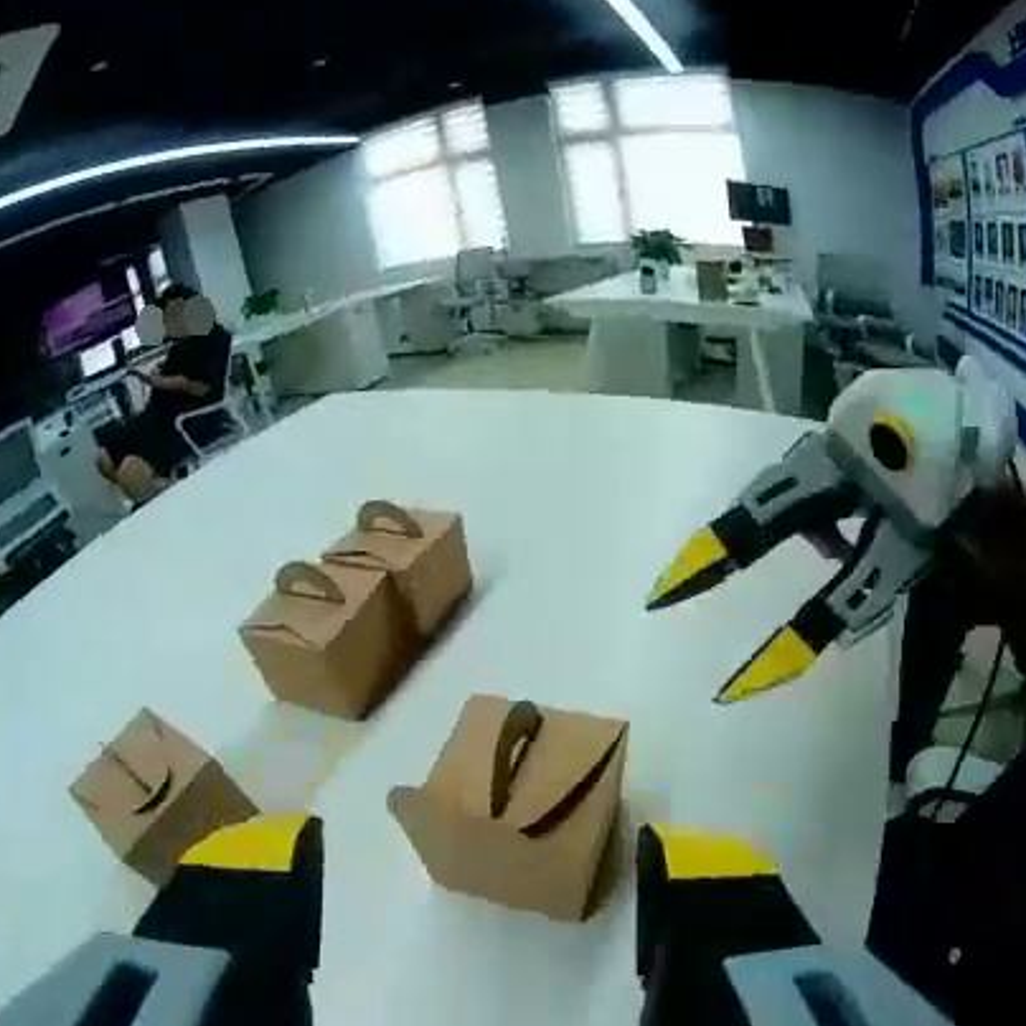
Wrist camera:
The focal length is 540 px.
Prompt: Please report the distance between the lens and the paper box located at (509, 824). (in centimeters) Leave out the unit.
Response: 22.8

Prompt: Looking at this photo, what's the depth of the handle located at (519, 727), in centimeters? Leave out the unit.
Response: 26.3

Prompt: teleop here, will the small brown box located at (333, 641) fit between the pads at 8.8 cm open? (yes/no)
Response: no

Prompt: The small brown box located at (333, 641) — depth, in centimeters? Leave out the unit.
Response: 38.0

